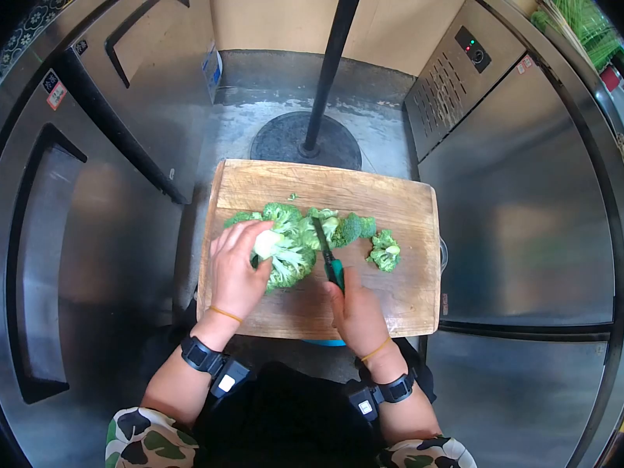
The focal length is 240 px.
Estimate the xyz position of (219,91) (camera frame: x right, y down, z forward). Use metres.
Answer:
(-0.401, -0.619, 0.855)

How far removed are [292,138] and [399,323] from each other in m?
0.716

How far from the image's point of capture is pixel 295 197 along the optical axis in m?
0.456

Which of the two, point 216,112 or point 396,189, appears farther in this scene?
point 216,112

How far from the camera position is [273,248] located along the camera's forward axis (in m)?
0.325

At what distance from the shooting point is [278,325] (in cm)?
40.1

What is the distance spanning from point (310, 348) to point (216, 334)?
588mm

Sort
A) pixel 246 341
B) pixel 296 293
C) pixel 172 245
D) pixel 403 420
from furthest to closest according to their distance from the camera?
pixel 246 341
pixel 172 245
pixel 296 293
pixel 403 420

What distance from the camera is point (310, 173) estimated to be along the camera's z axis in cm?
47.1

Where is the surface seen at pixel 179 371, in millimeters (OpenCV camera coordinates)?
(-162, 165, 223)

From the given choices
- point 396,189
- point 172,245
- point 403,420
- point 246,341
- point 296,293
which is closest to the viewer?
point 403,420

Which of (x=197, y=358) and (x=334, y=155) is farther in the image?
(x=334, y=155)

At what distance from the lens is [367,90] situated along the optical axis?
89.1 cm

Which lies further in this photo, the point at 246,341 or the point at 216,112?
the point at 216,112

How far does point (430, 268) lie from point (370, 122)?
0.796 meters

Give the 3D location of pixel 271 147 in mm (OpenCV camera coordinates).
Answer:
(-147, -316, 828)

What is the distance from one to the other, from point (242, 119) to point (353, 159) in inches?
19.06

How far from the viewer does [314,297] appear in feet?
1.385

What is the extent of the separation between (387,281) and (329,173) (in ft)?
0.803

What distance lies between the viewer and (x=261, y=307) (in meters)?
0.408

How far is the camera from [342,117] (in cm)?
96.8

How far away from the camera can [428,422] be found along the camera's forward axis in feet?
0.744

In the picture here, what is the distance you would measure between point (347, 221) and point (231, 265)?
21.3cm
